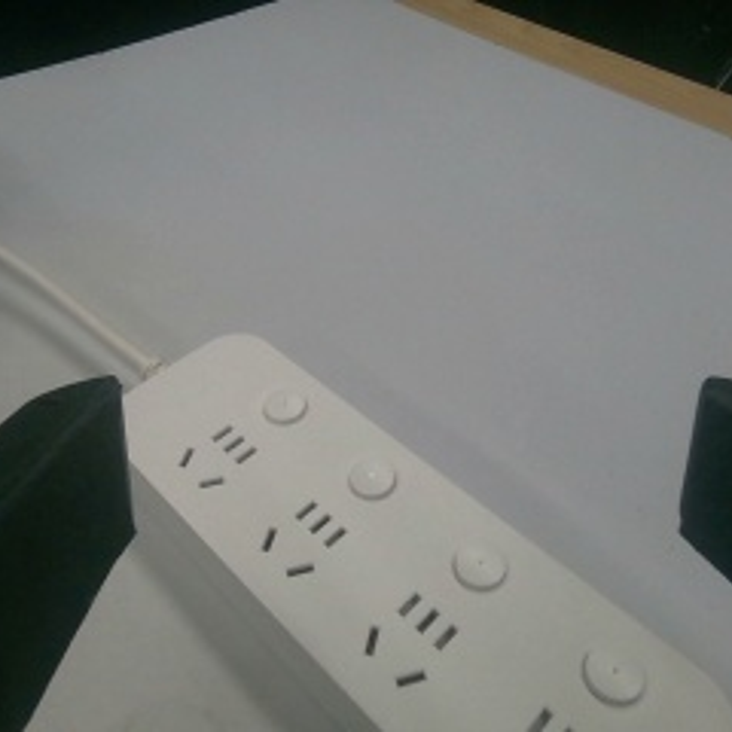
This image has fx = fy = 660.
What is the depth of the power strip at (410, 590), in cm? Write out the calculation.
Actual size ≈ 6.6 cm
Edge pixels: (339, 687), (476, 504)
Apparent size = √((476 - 339)² + (687 - 504)²) = 229 px
Depth = focal length · actual size / apparent size = 660 · 6.6 / 229 = 19.0 cm
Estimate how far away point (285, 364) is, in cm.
24.2
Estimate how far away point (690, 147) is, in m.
0.390
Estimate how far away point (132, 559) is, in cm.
22.5
